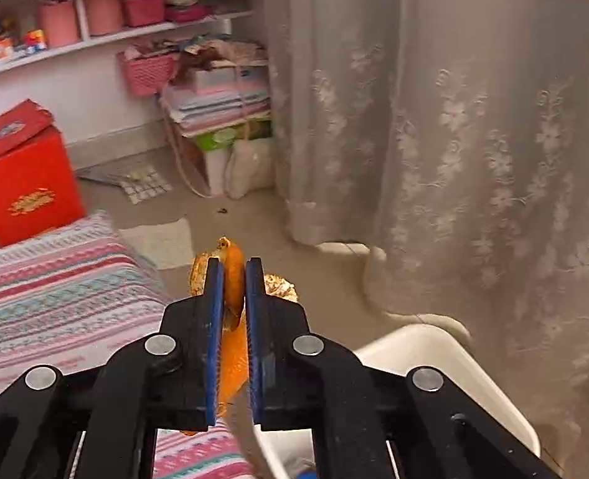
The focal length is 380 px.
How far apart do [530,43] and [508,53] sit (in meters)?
0.03

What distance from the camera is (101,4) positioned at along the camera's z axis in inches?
29.94

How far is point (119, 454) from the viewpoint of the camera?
0.160 feet

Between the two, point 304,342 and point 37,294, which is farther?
point 37,294

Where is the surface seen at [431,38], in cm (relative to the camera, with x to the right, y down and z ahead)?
(17.2, -22.8, 39.1)

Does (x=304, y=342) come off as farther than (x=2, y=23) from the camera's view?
No

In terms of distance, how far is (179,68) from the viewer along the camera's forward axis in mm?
859

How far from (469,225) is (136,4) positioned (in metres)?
0.94

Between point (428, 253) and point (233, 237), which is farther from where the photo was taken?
point (233, 237)

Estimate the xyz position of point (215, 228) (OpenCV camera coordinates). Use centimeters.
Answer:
(-19.2, -2.5, 93.1)

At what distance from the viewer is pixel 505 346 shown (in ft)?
1.57

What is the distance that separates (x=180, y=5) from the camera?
83.8cm

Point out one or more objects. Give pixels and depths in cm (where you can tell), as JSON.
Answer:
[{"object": "white trash bin", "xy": [442, 360]}, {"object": "lace curtain", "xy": [516, 80]}, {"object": "red box", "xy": [18, 175], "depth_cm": 70.0}, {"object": "orange peel", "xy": [230, 275]}]

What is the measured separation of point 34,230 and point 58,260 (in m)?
0.47

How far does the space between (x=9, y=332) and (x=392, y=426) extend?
455 mm

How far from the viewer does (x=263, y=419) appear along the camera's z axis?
0.232 feet

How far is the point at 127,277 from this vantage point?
443 mm

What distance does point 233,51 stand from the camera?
82.7 cm
